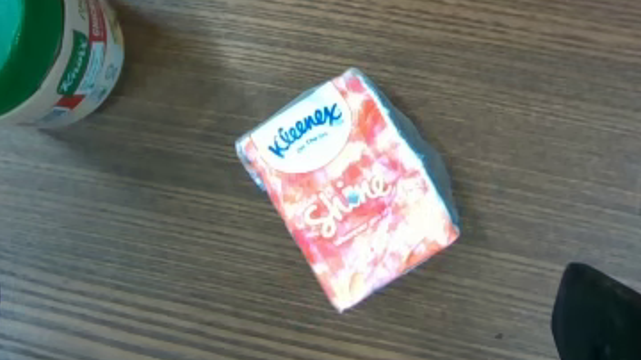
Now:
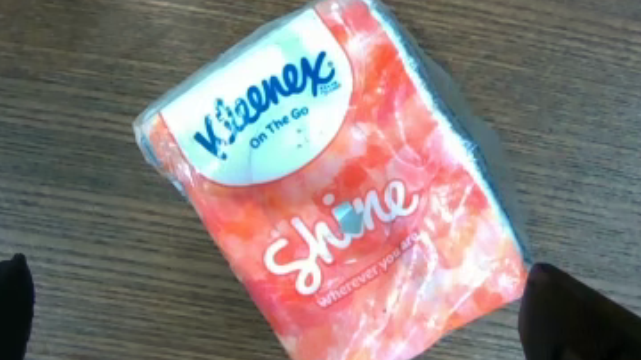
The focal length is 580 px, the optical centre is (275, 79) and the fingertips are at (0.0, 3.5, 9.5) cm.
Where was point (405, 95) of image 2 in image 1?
[381, 127]
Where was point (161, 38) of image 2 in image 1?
[250, 102]
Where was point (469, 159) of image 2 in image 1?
[419, 164]
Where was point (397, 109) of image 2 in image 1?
[377, 135]
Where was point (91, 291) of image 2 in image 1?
[203, 252]
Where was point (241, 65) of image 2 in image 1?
[292, 110]
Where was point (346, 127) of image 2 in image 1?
[349, 144]
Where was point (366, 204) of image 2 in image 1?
[361, 188]
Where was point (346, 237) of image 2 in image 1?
[349, 206]
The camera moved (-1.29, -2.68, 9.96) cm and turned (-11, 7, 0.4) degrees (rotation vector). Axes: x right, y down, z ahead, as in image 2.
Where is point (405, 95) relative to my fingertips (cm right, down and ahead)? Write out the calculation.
In image 1: (381, 127)
Lens distortion: small
Corrected for the turn = (381, 127) rotated by (11, -7, -0.4) degrees = (309, 15)
Shift in x = 309 − 405 = -96 px
Pixels from centre = 309 − 275 = 34 px
Depth = (focal length × move right − pixels from centre × move ahead) / shift = (580 × (-1.29) − 34 × 9.96) / (-96) = (-748.2 − 338.64) / (-96) = -1086.84 / (-96) = 11.3 cm
Right of the camera = (x − centre x) × depth / focal length = (405 − 275) × 11.3 / 580 = 2.5 cm
Down from the camera = (y − centre y) × depth / focal length = (95 − 79) × 11.3 / 580 = 0.3 cm
Offset = (right, down, depth) − fingertips = (2.5, 0.3, 11.3) − (0.0, 3.5, 9.5) = (2.5, -3.2, 1.8) cm
Between the fingers? no
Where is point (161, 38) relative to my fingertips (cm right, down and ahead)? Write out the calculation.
In image 1: (250, 102)
Lens distortion: small
Corrected for the turn = (250, 102) rotated by (11, -7, -0.4) degrees = (177, -10)
Shift in y = -10 − 38 = -48 px
Pixels from centre = -10 − 79 = -89 px
Depth = (focal length × move down − pixels from centre × move ahead) / shift = (580 × (-2.68) − (-89) × 9.96) / (-48) = (-1554.4 − (-886.44)) / (-48) = -667.96 / (-48) = 13.9 cm
Right of the camera = (x − centre x) × depth / focal length = (161 − 275) × 13.9 / 580 = -2.7 cm
Down from the camera = (y − centre y) × depth / focal length = (38 − 79) × 13.9 / 580 = -1.0 cm
Offset = (right, down, depth) − fingertips = (-2.7, -1.0, 13.9) − (0.0, 3.5, 9.5) = (-2.7, -4.5, 4.4) cm
Between the fingers? no
